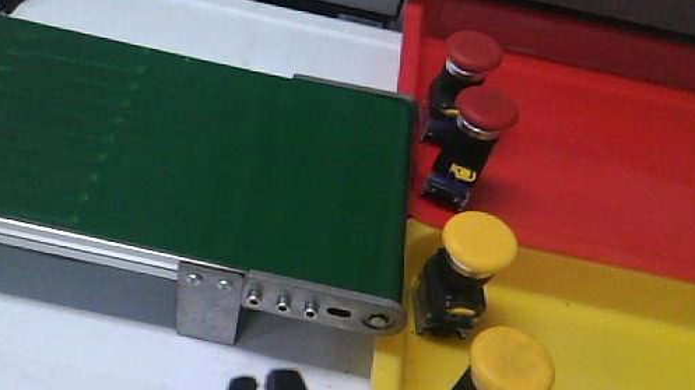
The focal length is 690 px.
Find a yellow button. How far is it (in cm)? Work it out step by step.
Location: (511, 364)
Endpoints: (470, 365), (553, 365)
Size in pixels = 553 − 470 = 83 px
True size ≈ 3.7 cm
Distance from the camera = focal length × true size ÷ size in pixels = 690 × 3.7 ÷ 83 = 30.8 cm
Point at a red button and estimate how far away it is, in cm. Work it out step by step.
Location: (474, 52)
Endpoints: (448, 52), (501, 52)
Size in pixels = 501 − 448 = 53 px
True size ≈ 3.4 cm
Distance from the camera = focal length × true size ÷ size in pixels = 690 × 3.4 ÷ 53 = 44.3 cm
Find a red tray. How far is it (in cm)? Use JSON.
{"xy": [602, 171], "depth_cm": 49.6}
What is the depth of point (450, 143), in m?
0.429
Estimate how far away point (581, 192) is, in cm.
48.0
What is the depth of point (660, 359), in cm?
40.3
